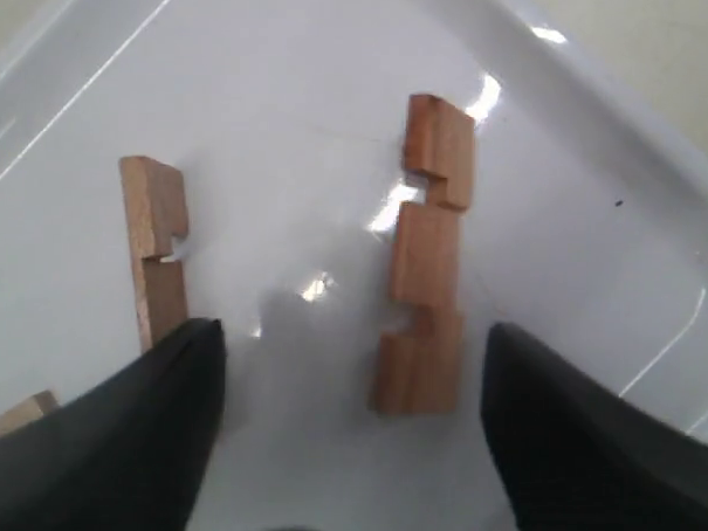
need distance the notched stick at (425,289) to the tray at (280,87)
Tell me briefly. The notched stick at (425,289) and the tray at (280,87) are 0.067 meters apart.
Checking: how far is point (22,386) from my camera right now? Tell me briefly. From where the picture was taken, point (22,386) is about 0.163 meters away.
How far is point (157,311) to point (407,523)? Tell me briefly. A string stretched from point (157,311) to point (407,523) would measure 0.083 meters.
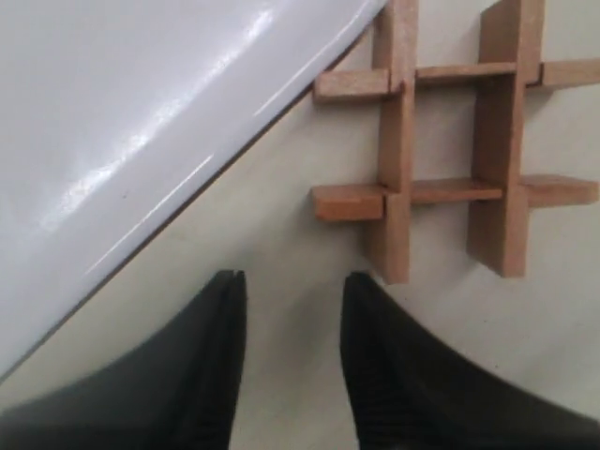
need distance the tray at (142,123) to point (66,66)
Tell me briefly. The tray at (142,123) and point (66,66) are 0.027 meters apart.
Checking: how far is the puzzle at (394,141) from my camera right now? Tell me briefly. From where the picture was taken, the puzzle at (394,141) is about 0.125 meters away.
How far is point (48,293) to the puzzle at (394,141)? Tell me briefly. A string stretched from point (48,293) to the puzzle at (394,141) would measure 0.113 meters.
